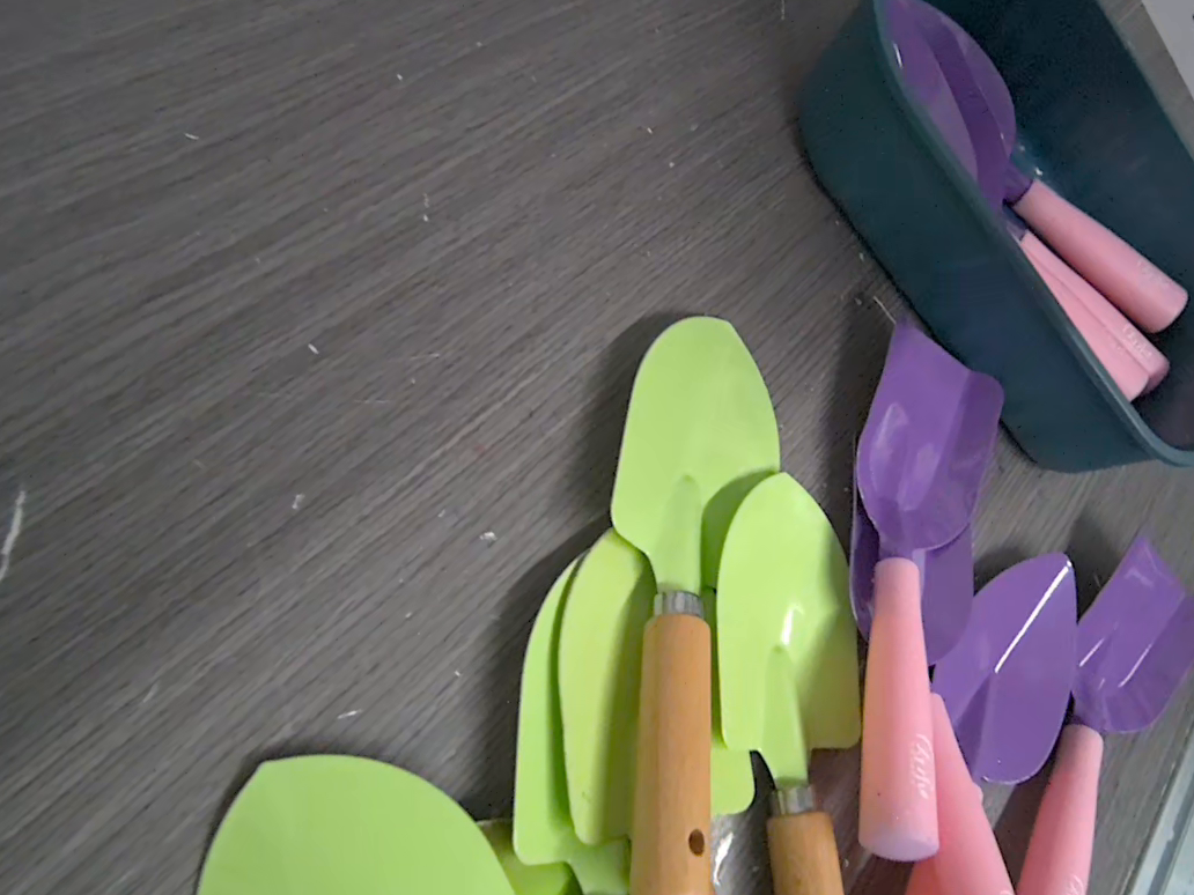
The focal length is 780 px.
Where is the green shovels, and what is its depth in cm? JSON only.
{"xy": [694, 439], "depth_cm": 27.6}
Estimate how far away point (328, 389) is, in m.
0.22
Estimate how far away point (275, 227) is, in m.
0.22
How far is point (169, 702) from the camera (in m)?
0.19
